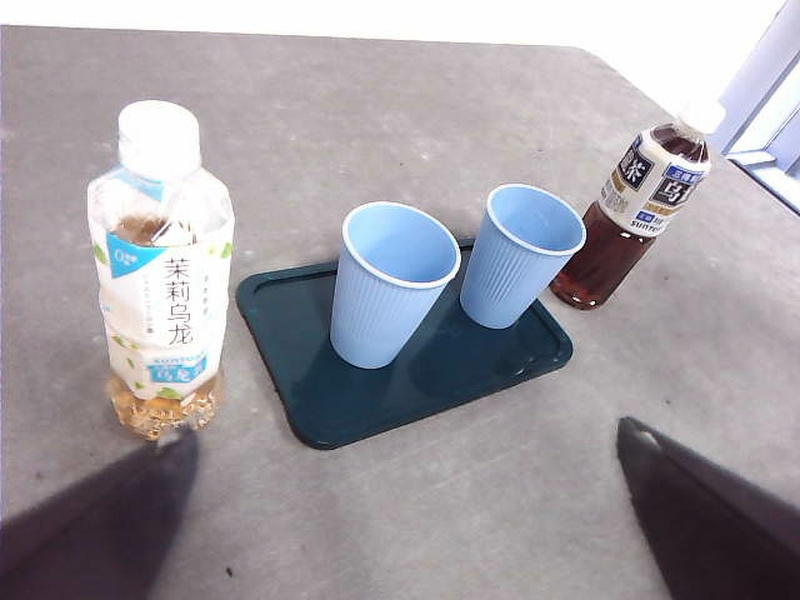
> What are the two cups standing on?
A dark teal tray
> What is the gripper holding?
The gripper is open and isn't holding anything.
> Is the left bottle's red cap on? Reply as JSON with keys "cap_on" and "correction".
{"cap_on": true, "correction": "The left bottle's cap is white, not red."}
> Which way should I jog the tool to line it up with the pale tea bottle near x=160, y=268, left or right?
left
